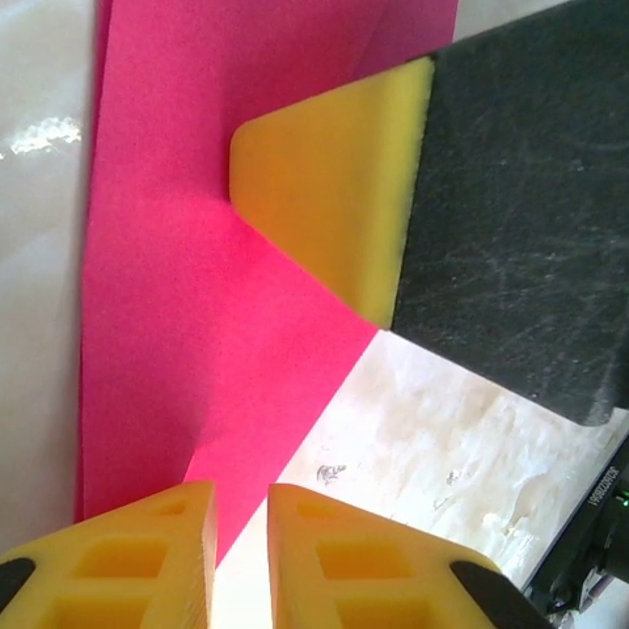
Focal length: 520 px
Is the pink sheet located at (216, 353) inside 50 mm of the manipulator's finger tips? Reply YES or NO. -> YES
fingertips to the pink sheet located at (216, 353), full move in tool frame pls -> 5 mm left / 21 mm up / 20 mm forward
